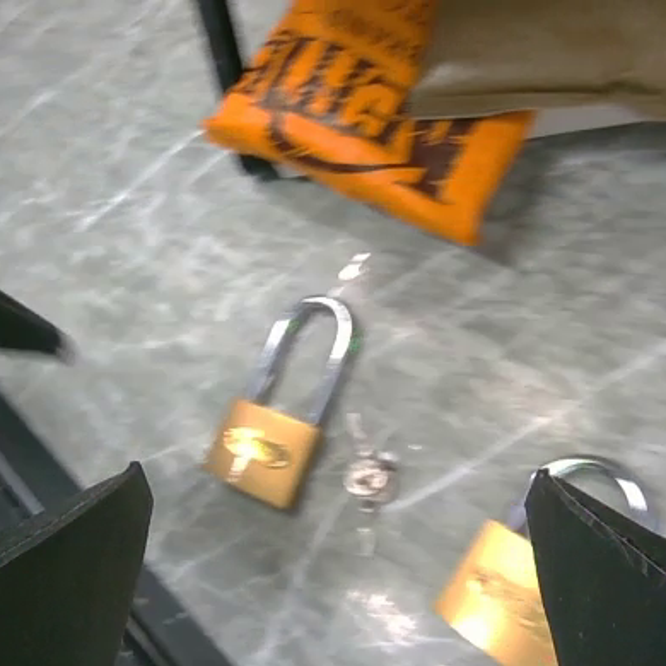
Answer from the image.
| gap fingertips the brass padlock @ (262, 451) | 20.8 cm |
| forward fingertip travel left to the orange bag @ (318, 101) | 24.6 cm |
